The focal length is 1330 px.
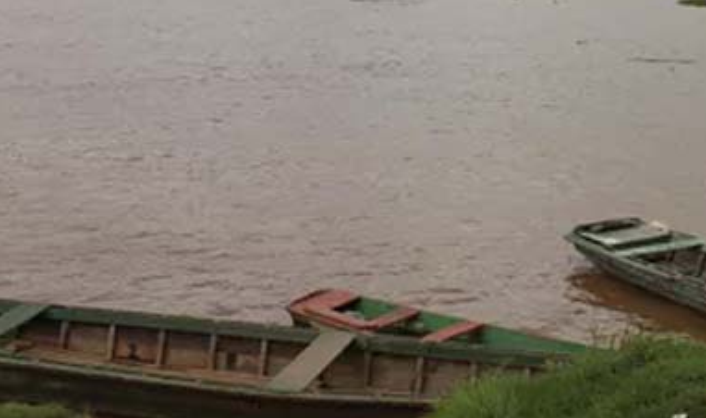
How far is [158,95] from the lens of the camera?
26624 millimetres

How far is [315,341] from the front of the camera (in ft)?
35.6

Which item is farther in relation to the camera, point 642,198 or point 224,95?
point 224,95

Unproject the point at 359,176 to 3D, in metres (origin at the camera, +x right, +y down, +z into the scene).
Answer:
(0.10, -0.48, 19.63)

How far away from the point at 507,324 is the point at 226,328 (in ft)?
10.8

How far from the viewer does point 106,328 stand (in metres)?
11.8

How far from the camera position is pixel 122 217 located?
16963mm

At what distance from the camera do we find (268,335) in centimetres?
1121

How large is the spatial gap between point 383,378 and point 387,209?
703 cm

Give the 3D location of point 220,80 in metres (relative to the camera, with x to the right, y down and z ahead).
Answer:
(-2.83, -2.77, 28.99)

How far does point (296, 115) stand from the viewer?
977 inches

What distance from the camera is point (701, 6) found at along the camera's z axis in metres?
50.8

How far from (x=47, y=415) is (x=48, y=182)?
10084mm

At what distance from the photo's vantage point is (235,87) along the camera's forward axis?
28.0 metres

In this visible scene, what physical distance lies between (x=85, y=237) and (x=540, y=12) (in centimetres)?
3428

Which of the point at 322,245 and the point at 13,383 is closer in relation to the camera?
the point at 13,383

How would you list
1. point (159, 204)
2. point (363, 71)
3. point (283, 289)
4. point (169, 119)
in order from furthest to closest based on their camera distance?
point (363, 71) → point (169, 119) → point (159, 204) → point (283, 289)

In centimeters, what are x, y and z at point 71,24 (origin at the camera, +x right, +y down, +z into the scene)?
(-809, -532, 3917)

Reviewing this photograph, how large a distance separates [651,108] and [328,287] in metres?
13.7

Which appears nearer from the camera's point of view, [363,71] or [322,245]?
[322,245]

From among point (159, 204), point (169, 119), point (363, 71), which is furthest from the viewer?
point (363, 71)

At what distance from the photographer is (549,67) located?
32.5m

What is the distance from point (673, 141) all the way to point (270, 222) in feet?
29.3
